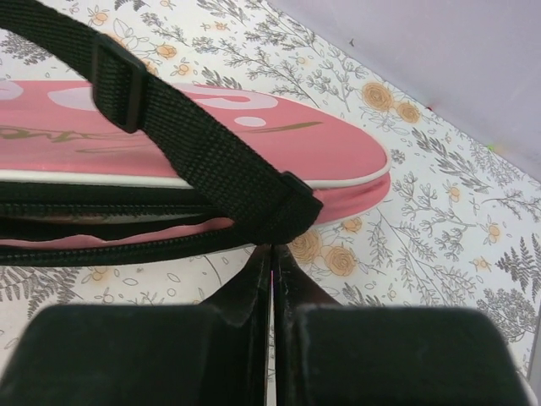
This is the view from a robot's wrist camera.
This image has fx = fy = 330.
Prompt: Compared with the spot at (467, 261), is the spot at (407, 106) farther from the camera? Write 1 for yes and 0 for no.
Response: 1

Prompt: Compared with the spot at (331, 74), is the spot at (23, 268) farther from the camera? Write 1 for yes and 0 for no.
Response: 0

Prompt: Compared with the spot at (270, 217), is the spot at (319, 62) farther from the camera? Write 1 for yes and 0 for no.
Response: 1

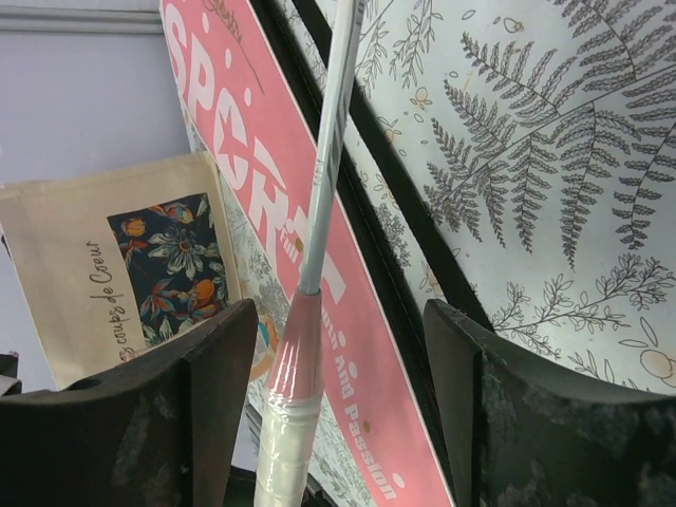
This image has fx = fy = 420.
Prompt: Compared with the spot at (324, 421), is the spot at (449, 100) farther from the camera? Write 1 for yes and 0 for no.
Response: 0

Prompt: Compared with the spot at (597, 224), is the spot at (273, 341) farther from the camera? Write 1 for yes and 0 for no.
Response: 1

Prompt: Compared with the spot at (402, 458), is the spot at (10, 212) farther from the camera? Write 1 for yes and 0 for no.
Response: 1

